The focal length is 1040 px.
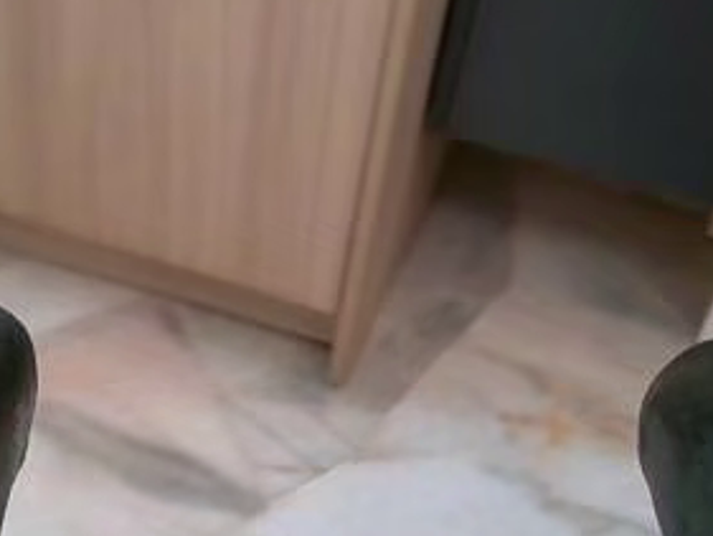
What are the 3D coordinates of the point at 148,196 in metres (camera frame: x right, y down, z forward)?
(-0.200, -0.068, 0.980)

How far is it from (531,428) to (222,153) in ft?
1.335

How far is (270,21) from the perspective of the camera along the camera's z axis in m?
0.850

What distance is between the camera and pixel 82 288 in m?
1.102

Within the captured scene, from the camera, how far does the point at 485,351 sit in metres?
1.120

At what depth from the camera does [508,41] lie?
97.3 centimetres

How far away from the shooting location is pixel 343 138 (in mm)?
889

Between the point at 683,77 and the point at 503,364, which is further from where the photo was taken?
the point at 503,364

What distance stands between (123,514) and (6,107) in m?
0.402

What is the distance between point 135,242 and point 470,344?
1.230 feet

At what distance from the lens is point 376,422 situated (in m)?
1.007

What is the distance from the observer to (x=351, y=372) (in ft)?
3.462

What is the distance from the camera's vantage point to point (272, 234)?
0.964 m

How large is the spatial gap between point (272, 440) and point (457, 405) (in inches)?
7.82

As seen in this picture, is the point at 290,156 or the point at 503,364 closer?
the point at 290,156

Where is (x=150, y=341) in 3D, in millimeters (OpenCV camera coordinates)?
(-213, 76, 1051)

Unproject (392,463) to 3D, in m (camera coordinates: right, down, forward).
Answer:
(0.032, 0.184, 0.966)

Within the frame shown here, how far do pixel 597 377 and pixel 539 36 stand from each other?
0.369 m

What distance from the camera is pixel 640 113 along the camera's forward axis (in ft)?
3.196

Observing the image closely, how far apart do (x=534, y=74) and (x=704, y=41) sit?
0.146 metres
